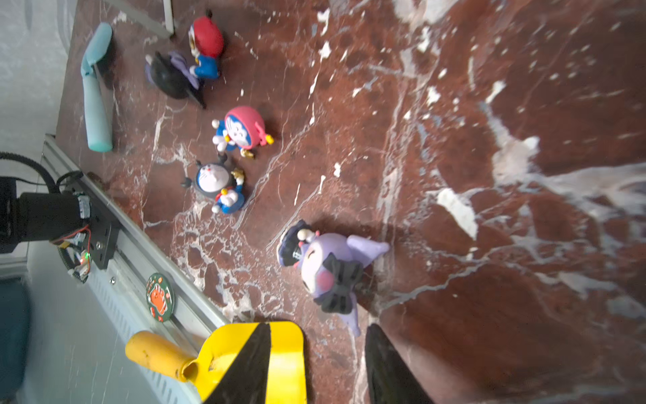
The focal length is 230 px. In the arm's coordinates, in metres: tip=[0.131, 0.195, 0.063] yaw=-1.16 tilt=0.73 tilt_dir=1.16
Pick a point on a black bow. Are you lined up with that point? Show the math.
Black bow: pixel (331, 269)
Where the gripper would land if lowered straight down: (340, 309)
Offset right in the image: about -0.004 m
Offset up in the image: about 0.019 m
Image right, in the arm's axes = (cos(yaw), sin(yaw)) = (cos(-1.16), sin(-1.16)) = (0.399, -0.917)
Image up, in the arm's axes = (-sin(yaw), cos(yaw)) = (0.917, 0.399)
Move = offset right * image right + offset up * image up = -0.004 * (0.399, -0.917) + 0.019 * (0.917, 0.399) = (0.016, 0.011) m
Target = tip + move = (0.131, 0.195) + (0.016, 0.011) = (0.147, 0.206) m
Length of the move = sqrt(0.016^2 + 0.011^2) = 0.019 m
Lined up (within 0.02 m)? 0.019 < 0.02, so yes
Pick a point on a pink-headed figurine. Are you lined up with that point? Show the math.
Pink-headed figurine: pixel (241, 127)
Where the gripper would land if lowered straight down: (340, 309)
Offset right in the image: about -0.080 m
Offset up in the image: about 0.105 m
Image right, in the arm's axes = (cos(yaw), sin(yaw)) = (cos(-1.16), sin(-1.16)) = (0.399, -0.917)
Image up, in the arm's axes = (-sin(yaw), cos(yaw)) = (0.917, 0.399)
Move = offset right * image right + offset up * image up = -0.080 * (0.399, -0.917) + 0.105 * (0.917, 0.399) = (0.064, 0.115) m
Target = tip + move = (0.131, 0.195) + (0.064, 0.115) = (0.195, 0.310) m
Length of the move = sqrt(0.064^2 + 0.115^2) = 0.132 m
Lined up (within 0.02 m)? 0.132 >= 0.02, so no
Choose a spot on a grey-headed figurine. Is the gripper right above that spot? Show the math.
Grey-headed figurine: pixel (217, 185)
Where the gripper would land if lowered straight down: (340, 309)
Offset right in the image: about -0.111 m
Offset up in the image: about 0.068 m
Image right, in the arm's axes = (cos(yaw), sin(yaw)) = (cos(-1.16), sin(-1.16)) = (0.399, -0.917)
Image up, in the arm's axes = (-sin(yaw), cos(yaw)) = (0.917, 0.399)
Move = offset right * image right + offset up * image up = -0.111 * (0.399, -0.917) + 0.068 * (0.917, 0.399) = (0.018, 0.129) m
Target = tip + move = (0.131, 0.195) + (0.018, 0.129) = (0.149, 0.324) m
Length of the move = sqrt(0.018^2 + 0.129^2) = 0.130 m
Lined up (within 0.02 m)? 0.130 >= 0.02, so no
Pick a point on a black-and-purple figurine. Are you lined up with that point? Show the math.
Black-and-purple figurine: pixel (171, 76)
Where the gripper would land if lowered straight down: (340, 309)
Offset right in the image: about -0.170 m
Offset up in the image: about 0.166 m
Image right, in the arm's axes = (cos(yaw), sin(yaw)) = (cos(-1.16), sin(-1.16)) = (0.399, -0.917)
Image up, in the arm's axes = (-sin(yaw), cos(yaw)) = (0.917, 0.399)
Move = offset right * image right + offset up * image up = -0.170 * (0.399, -0.917) + 0.166 * (0.917, 0.399) = (0.084, 0.222) m
Target = tip + move = (0.131, 0.195) + (0.084, 0.222) = (0.215, 0.417) m
Length of the move = sqrt(0.084^2 + 0.222^2) = 0.237 m
Lined up (within 0.02 m)? 0.237 >= 0.02, so no
